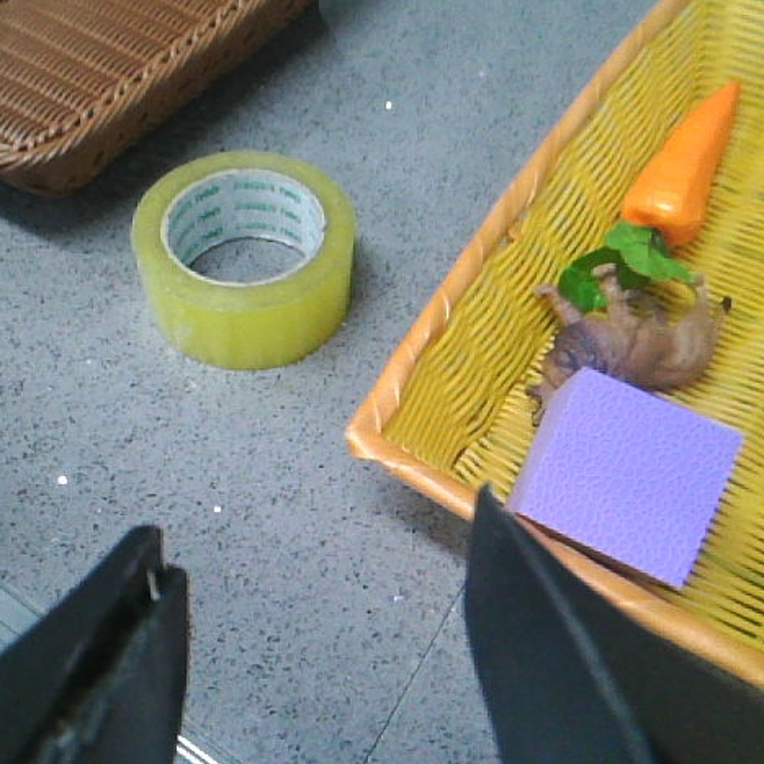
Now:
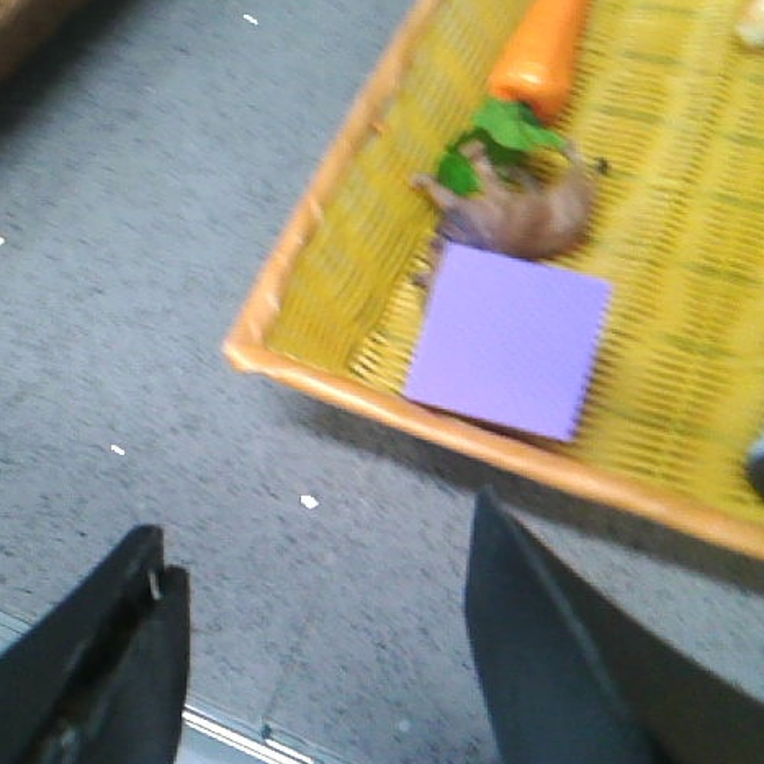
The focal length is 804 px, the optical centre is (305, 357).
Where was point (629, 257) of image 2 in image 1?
[744, 401]
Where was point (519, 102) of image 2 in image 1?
[650, 228]
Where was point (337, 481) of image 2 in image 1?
[429, 583]
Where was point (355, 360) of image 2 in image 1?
[461, 461]
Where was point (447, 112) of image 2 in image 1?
[578, 228]
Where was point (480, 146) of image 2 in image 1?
[610, 267]
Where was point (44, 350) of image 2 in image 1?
[159, 398]
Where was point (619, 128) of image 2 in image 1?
[745, 268]
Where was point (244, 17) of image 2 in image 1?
[383, 103]
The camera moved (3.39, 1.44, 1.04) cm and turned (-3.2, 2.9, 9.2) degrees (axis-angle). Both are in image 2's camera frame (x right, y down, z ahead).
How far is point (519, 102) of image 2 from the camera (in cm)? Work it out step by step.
Same point in image 1: (650, 228)
Lens distortion: small
Corrected for the turn = (650, 228) rotated by (3.2, -2.9, -9.2) degrees = (579, 134)
Shift in x = 579 - 519 = 60 px
Pixels from centre = 579 - 305 = 274 px
Depth = (focal length * move right - pixels from centre * move ahead) / shift = (804 * 3.39 - 274 * 1.04) / 60 = (2725.56 - 284.96) / 60 = 2440.6 / 60 = 40.7 cm
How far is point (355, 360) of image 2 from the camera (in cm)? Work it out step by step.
Same point in image 1: (461, 461)
Lens distortion: small
Corrected for the turn = (461, 461) rotated by (3.2, -2.9, -9.2) degrees = (429, 392)
Shift in x = 429 - 355 = 74 px
Pixels from centre = 429 - 305 = 124 px
Depth = (focal length * move right - pixels from centre * move ahead) / shift = (804 * 3.39 - 124 * 1.04) / 74 = (2725.56 - 128.96) / 74 = 2596.6 / 74 = 35.1 cm
